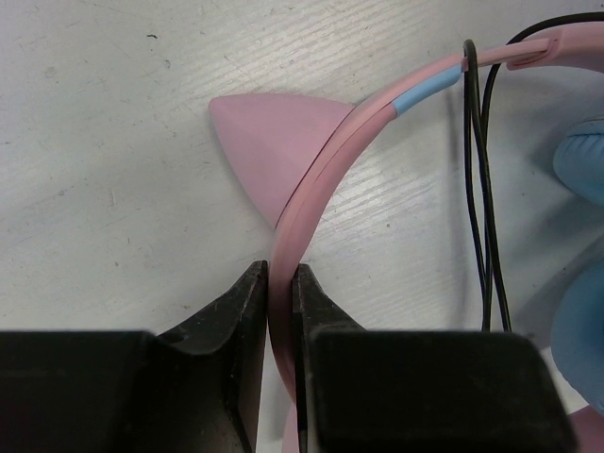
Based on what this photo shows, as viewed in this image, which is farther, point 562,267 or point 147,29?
point 562,267

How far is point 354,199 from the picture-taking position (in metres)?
0.16

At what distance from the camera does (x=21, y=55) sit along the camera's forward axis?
0.13 m

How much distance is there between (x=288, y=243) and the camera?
0.406 ft

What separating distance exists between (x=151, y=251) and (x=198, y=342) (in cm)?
9.1

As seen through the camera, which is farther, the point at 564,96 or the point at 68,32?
the point at 564,96

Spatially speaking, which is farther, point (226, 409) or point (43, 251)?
point (43, 251)

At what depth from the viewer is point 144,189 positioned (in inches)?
5.73

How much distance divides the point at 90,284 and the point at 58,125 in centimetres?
6.4

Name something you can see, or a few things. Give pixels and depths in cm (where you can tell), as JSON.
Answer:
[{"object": "pink cat-ear point", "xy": [264, 142], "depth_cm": 12.8}, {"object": "pink headband", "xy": [311, 203], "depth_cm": 12.2}, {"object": "thin black cord", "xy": [486, 190]}]

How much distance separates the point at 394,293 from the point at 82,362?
0.514 ft

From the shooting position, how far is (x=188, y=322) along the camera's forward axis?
8.8 cm

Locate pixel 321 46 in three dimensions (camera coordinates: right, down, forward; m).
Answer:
(0.010, -0.069, 0.139)

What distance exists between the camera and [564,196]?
170mm

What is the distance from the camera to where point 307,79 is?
141 mm

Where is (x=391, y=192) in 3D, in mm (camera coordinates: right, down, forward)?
(41, -16, 159)

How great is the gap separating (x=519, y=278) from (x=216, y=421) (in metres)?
0.17

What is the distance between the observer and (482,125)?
0.15 m
